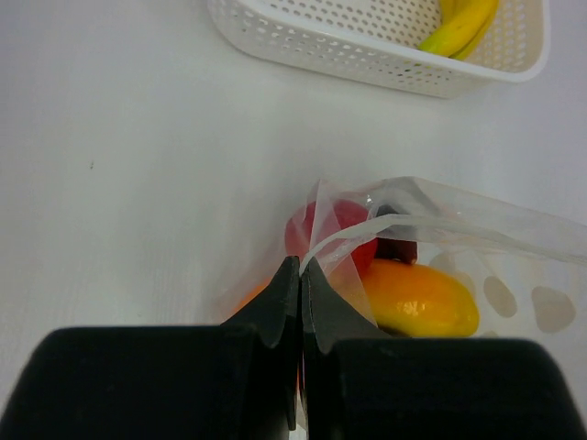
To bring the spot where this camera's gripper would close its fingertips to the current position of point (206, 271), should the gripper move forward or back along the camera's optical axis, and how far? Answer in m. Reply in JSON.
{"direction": "forward", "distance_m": 0.134}

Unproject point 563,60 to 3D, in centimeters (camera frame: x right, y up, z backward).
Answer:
(37.6, 22.6, -50.2)

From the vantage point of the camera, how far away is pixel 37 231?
24.6 centimetres

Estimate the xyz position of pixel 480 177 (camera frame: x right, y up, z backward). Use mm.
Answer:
(208, 49, -407)

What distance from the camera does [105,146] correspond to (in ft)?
0.89

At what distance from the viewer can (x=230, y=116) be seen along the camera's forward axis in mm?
309

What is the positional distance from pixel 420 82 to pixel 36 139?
334mm

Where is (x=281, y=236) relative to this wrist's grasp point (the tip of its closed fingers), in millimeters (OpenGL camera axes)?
(-16, 5, -160)

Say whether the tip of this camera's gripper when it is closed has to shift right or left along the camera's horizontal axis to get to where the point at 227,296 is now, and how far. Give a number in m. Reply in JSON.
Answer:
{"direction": "left", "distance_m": 0.057}

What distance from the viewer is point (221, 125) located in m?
0.30

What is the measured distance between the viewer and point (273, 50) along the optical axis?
0.30 meters

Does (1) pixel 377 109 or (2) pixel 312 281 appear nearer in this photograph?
(2) pixel 312 281

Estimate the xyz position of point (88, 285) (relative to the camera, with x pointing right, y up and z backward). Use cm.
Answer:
(-14.9, -4.6, -25.2)

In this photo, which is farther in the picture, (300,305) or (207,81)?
(207,81)

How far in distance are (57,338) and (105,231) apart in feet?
0.84

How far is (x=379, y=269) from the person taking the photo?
276 mm

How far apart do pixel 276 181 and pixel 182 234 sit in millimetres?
91

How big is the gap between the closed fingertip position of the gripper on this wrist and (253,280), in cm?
15.4

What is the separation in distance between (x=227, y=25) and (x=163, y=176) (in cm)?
13.4

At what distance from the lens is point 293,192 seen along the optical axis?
1.050 feet

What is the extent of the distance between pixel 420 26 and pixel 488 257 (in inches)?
10.69

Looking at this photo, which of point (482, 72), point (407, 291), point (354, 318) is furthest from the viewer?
point (482, 72)

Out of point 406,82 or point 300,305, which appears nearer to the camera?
point 300,305

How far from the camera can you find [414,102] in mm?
388

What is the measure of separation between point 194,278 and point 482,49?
39.3 cm

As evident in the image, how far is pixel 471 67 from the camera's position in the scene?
1.003ft

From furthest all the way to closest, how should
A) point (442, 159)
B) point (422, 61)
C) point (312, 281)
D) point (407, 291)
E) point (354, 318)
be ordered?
point (442, 159), point (422, 61), point (407, 291), point (312, 281), point (354, 318)
